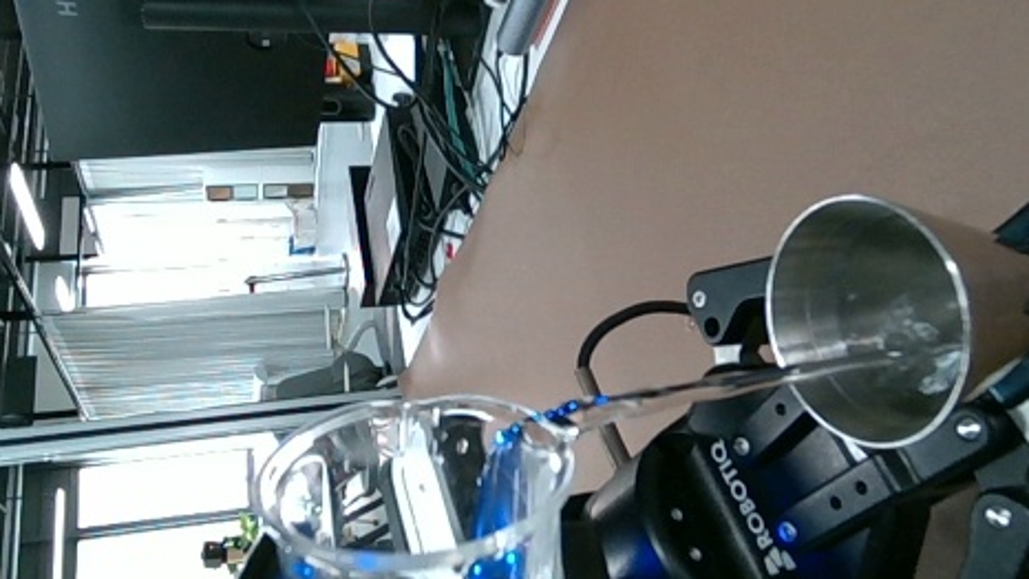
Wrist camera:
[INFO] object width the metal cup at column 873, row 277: 5 centimetres
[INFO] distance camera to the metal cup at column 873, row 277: 17 centimetres
